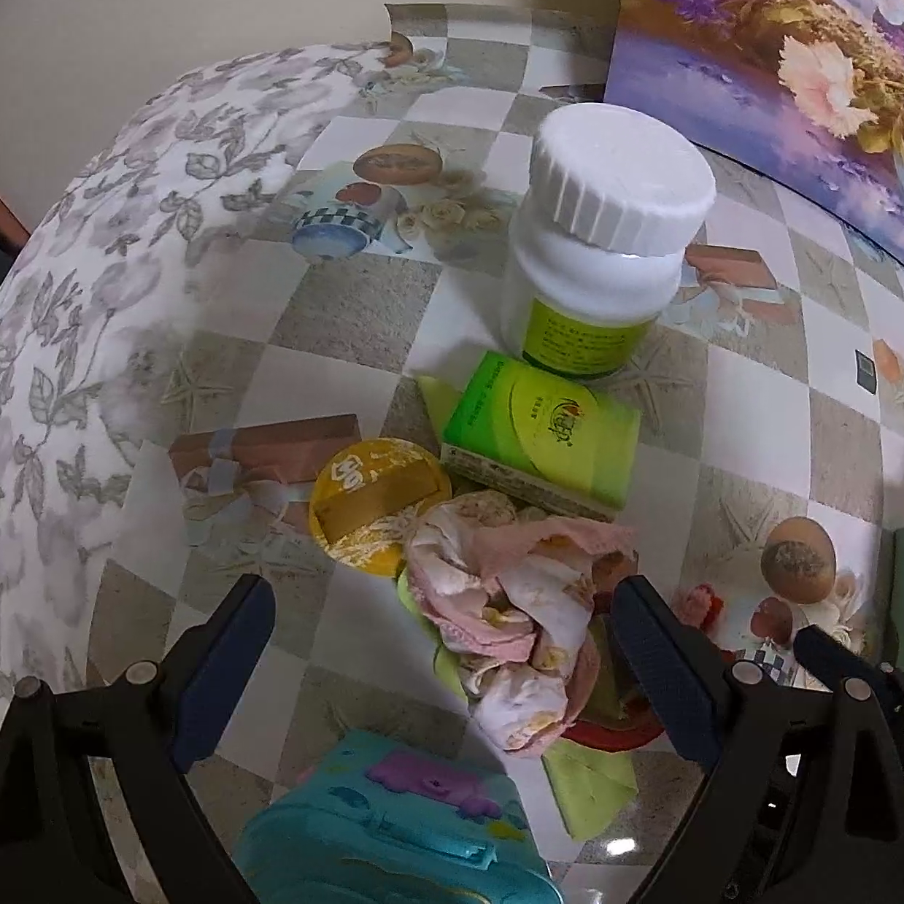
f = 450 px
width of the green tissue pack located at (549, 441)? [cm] ~6.2 cm
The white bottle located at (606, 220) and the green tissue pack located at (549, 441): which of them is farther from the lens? The green tissue pack
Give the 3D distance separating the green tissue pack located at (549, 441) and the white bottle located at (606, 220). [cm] ~7.2 cm
